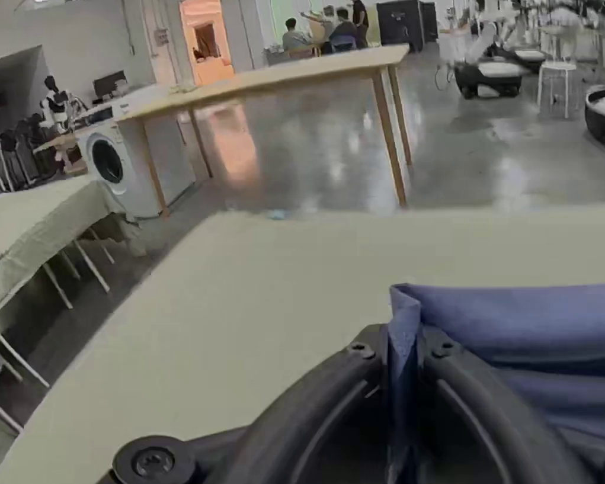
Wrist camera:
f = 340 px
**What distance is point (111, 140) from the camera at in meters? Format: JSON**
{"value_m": 2.05}

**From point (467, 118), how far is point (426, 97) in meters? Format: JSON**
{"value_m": 1.01}

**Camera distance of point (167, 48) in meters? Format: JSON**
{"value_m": 6.36}

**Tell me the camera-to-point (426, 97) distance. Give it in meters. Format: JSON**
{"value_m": 3.40}

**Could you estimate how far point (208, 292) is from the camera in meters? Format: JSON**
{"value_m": 0.74}

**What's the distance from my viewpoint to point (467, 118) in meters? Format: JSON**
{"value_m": 2.57}

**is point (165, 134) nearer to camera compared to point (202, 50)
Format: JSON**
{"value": true}

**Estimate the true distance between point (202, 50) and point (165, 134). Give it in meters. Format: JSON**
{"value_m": 5.63}

